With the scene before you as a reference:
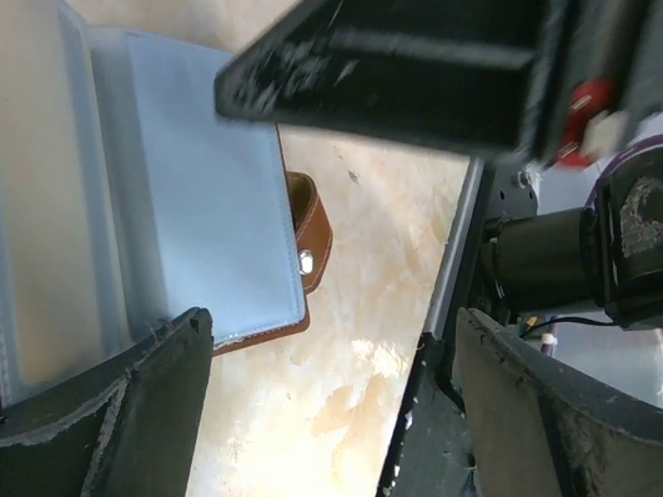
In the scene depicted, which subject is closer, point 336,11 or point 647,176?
point 336,11

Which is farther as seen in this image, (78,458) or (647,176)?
(647,176)

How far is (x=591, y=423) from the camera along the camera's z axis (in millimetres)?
72

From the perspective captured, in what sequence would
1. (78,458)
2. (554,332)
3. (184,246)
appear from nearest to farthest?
(78,458), (184,246), (554,332)

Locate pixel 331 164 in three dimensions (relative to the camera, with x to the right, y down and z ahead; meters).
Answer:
(0.000, -0.038, 0.245)

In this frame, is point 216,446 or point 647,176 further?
point 647,176

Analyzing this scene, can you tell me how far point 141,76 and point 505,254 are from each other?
235 mm

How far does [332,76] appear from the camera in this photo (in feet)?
0.44

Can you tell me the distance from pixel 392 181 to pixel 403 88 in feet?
0.49

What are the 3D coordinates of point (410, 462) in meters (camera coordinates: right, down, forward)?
(0.037, 0.101, 0.254)

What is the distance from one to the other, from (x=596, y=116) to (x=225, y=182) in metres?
0.11

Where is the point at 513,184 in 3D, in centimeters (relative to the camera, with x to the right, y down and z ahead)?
(13.0, -4.6, 38.6)

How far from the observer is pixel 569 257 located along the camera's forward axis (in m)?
0.30

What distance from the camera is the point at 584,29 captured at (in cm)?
11.0

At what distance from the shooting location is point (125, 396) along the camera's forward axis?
0.09 metres

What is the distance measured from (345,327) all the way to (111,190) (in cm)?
12.0

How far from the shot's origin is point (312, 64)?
13.3 centimetres

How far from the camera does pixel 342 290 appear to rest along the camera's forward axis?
0.24 metres

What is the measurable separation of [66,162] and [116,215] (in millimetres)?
36

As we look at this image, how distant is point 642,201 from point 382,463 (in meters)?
0.18

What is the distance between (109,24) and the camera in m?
0.17

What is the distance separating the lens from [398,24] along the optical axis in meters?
0.13

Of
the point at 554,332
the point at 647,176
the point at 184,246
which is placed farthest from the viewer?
the point at 554,332
